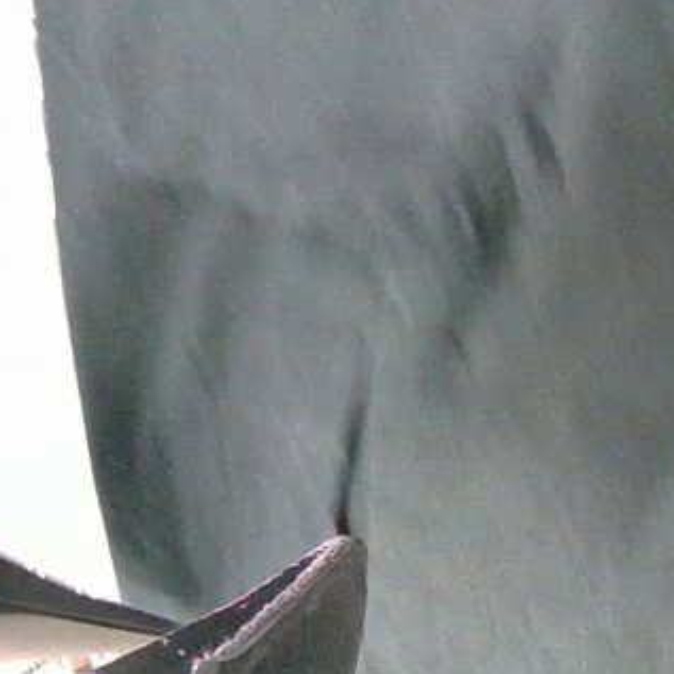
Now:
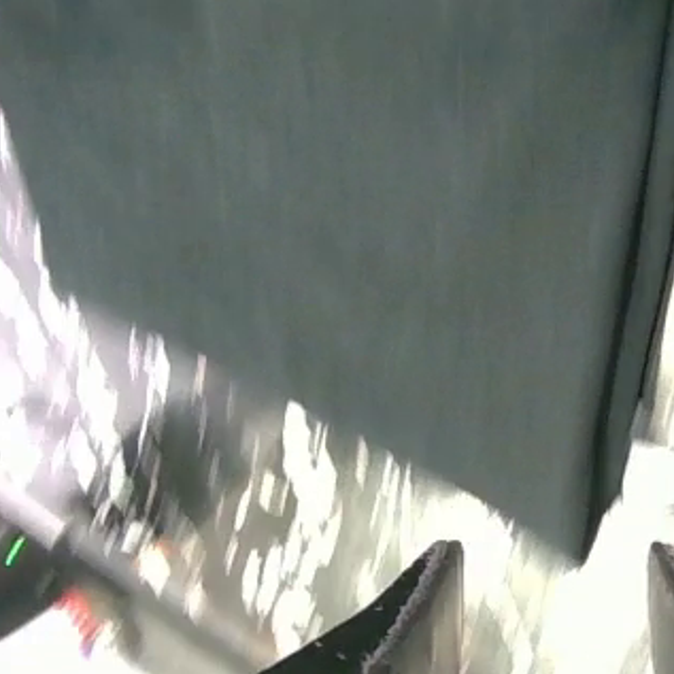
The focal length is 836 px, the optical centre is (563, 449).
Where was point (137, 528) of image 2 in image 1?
out of view
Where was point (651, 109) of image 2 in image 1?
out of view
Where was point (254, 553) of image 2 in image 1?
out of view
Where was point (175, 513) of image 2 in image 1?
out of view
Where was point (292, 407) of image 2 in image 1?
out of view
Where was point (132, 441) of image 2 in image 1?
out of view
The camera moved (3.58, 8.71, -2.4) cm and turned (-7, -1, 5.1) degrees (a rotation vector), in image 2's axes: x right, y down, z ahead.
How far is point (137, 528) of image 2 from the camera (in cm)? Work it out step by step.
In image 1: out of view, so can't triangulate
Depth ~ 47.9 cm
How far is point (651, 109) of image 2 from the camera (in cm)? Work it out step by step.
In image 1: out of view, so can't triangulate
Depth ~ 17.9 cm
